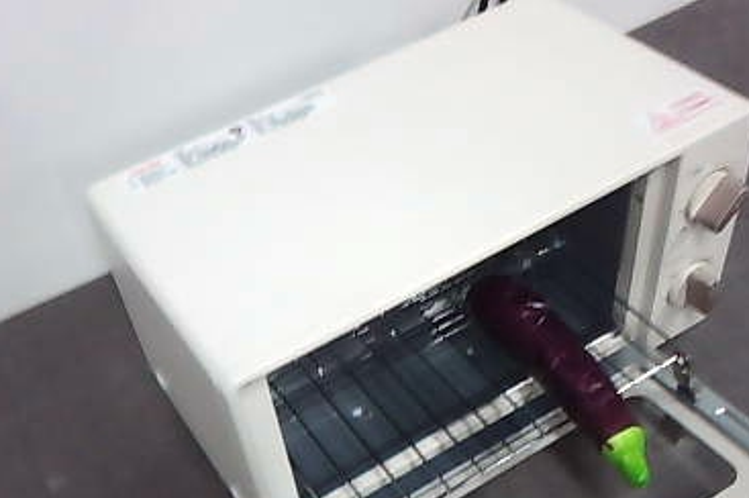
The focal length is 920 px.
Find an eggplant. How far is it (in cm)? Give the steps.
Pixel: (515, 315)
Endpoints: (482, 280), (646, 453)
Apparent span = √((646 − 482)² + (453 − 280)²) = 238 px
Actual span ≈ 15.3 cm
Depth = focal length × actual span / apparent span = 920 × 15.3 / 238 = 59.1 cm
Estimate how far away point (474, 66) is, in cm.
61.5
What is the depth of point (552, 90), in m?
0.583
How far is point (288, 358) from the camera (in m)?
0.464
